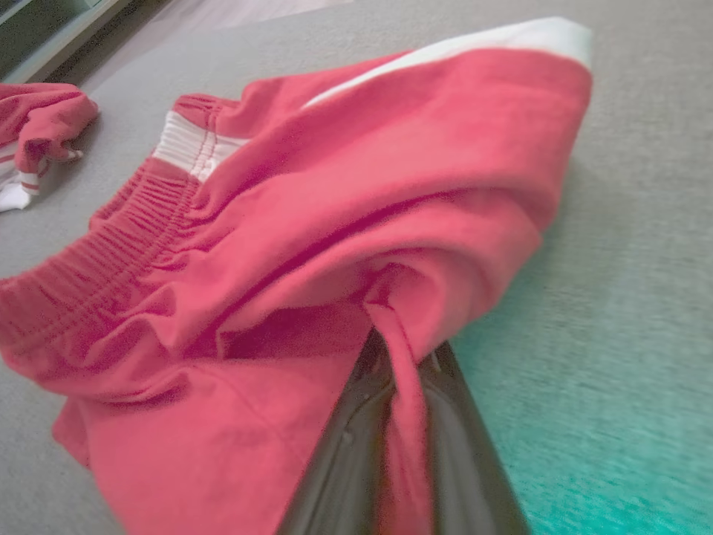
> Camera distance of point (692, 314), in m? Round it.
About 0.08 m.
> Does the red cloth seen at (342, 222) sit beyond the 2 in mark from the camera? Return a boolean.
True
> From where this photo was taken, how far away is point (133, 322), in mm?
About 123 mm.
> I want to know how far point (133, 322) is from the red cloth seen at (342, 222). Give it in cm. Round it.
About 8 cm.
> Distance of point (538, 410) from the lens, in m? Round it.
About 0.09 m.
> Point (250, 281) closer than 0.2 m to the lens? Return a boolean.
True
